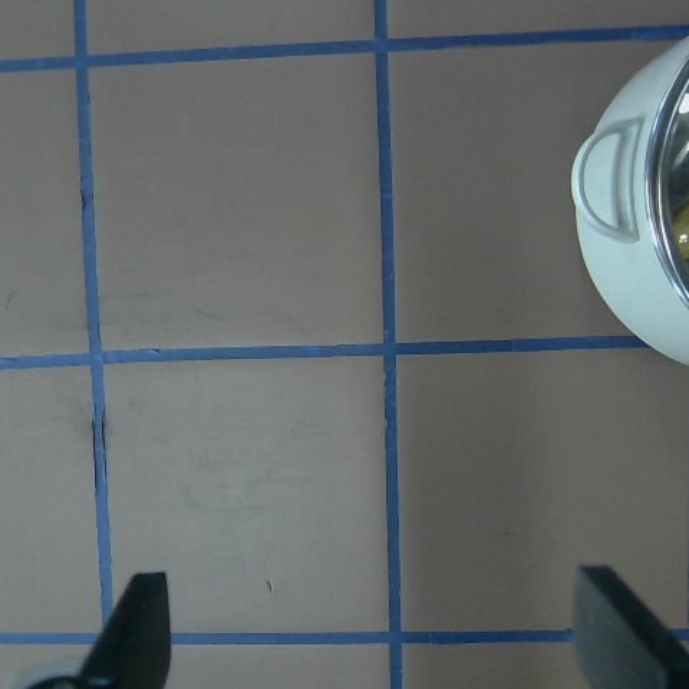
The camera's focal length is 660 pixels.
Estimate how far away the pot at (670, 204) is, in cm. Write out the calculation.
True span ≈ 19.9 cm
Edge pixels: (670, 50), (670, 356)
Span in the image = 356 - 50 = 306 px
Depth = focal length × true span / span in the image = 660 × 19.9 / 306 = 42.9 cm
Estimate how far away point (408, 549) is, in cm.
53.7
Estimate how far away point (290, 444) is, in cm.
53.7
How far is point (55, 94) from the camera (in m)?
0.53
